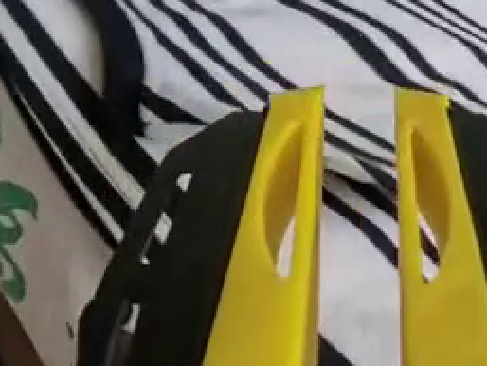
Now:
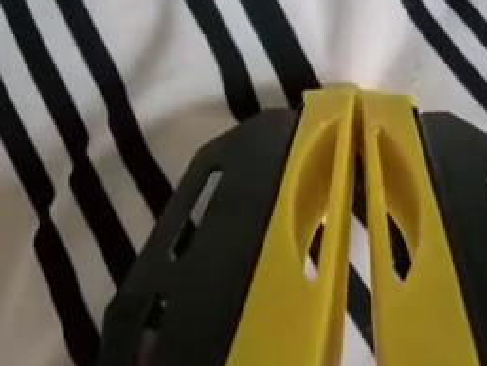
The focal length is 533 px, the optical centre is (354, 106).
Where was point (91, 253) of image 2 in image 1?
[149, 12]
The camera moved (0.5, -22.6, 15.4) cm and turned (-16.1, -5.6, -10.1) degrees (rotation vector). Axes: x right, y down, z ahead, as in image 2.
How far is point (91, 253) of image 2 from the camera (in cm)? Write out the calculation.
Same point in image 1: (149, 12)
Lens distortion: too large to triangulate
Depth by eye ≈ 16.4 cm
